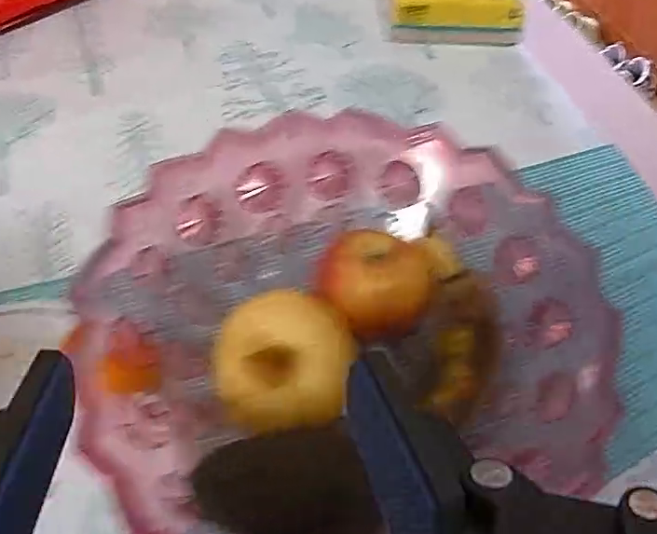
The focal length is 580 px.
How far away from the viewer does the point at (x=526, y=44) sit?

0.526m

Which lies at a shorter distance from the camera: the point at (x=595, y=435) or the point at (x=585, y=189)?

The point at (x=595, y=435)

What's the camera's distance to the point at (x=418, y=506)?

0.084m

Let me check the distance from the point at (x=526, y=44) to the point at (x=412, y=466).

0.540m

